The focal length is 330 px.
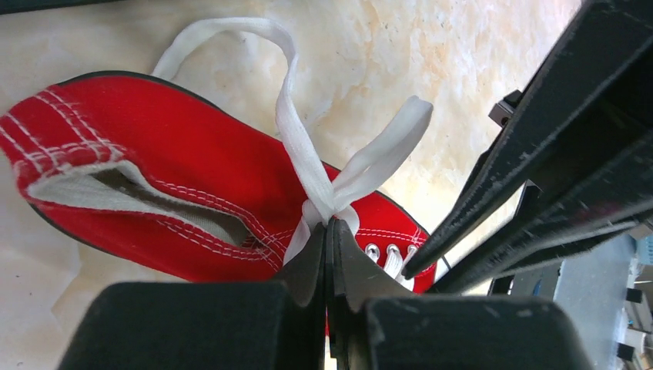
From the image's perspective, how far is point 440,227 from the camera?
117mm

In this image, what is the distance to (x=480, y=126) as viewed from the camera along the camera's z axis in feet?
1.066

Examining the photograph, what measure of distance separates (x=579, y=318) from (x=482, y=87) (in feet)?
1.428

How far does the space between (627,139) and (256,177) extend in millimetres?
119

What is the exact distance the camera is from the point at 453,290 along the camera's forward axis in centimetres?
11.4

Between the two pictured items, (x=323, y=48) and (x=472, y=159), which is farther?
(x=472, y=159)

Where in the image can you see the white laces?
[308,163]

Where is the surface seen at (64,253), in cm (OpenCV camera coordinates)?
(-10.1, 2.6, 12.3)

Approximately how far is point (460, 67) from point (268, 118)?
0.208 metres

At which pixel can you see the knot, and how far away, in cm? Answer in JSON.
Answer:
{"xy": [327, 209], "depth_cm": 13.3}

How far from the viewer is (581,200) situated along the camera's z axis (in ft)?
0.313

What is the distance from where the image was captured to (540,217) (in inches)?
3.96

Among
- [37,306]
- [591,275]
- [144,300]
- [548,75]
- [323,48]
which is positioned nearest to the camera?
[144,300]

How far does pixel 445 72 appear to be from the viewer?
0.936 feet

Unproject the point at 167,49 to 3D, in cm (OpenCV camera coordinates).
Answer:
(-7.2, -5.9, 14.5)

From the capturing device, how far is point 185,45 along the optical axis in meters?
0.149

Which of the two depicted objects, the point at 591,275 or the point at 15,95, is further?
the point at 591,275

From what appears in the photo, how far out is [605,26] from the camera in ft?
0.292

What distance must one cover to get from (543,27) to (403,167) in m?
0.345
